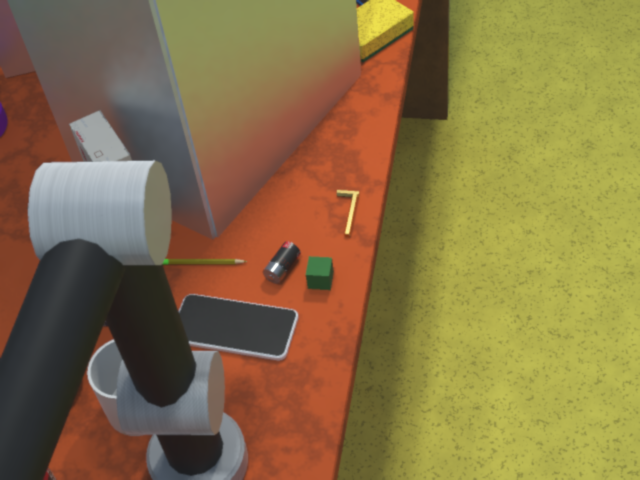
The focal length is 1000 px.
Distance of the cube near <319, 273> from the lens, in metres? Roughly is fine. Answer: 1.2 m
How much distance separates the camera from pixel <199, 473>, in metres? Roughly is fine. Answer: 1.1 m
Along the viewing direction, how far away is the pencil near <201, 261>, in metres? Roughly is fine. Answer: 1.3 m
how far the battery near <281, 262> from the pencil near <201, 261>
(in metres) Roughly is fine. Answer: 0.1 m
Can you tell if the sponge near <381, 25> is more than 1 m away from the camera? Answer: yes
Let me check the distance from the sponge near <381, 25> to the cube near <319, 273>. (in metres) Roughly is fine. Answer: 0.5 m
